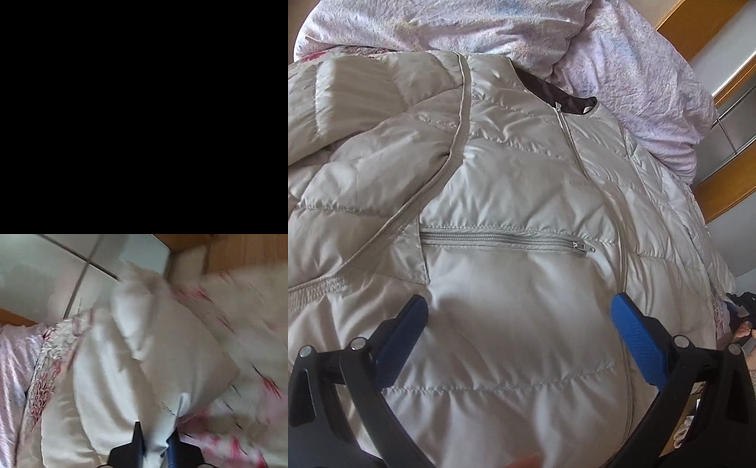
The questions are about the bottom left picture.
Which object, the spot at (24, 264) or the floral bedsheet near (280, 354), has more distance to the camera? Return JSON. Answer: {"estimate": "spot at (24, 264)"}
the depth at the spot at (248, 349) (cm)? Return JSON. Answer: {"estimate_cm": 13.5}
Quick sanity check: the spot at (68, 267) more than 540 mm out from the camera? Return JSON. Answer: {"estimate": true}
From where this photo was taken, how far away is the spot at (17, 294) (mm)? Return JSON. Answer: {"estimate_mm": 856}
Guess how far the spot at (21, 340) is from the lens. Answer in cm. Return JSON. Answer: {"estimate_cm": 43.1}
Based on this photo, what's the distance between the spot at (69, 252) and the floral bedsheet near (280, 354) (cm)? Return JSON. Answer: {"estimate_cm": 113.3}
